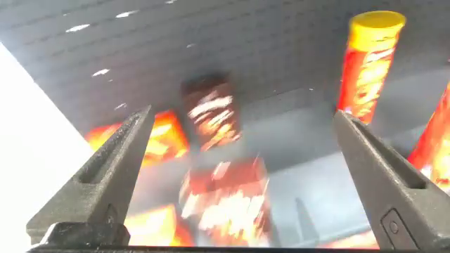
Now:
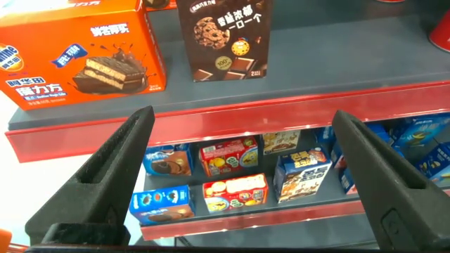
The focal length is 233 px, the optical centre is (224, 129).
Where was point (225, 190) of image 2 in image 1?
out of view
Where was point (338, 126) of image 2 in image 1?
on the gripper
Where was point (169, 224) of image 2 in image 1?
out of view
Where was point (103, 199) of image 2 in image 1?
on the gripper
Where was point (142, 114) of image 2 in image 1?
on the gripper
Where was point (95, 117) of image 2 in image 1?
out of view
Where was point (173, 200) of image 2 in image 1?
out of view
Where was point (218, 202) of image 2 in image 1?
out of view
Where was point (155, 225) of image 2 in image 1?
out of view
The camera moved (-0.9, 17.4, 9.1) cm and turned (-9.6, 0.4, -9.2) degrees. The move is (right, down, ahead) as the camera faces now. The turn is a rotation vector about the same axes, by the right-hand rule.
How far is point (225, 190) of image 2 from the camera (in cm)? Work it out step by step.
Match in image 1: out of view, so can't triangulate
Estimated depth ≈ 49.3 cm
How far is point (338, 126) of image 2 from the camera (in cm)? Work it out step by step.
Match in image 1: it moves with the camera, so can't triangulate
Estimated depth ≈ 12.1 cm
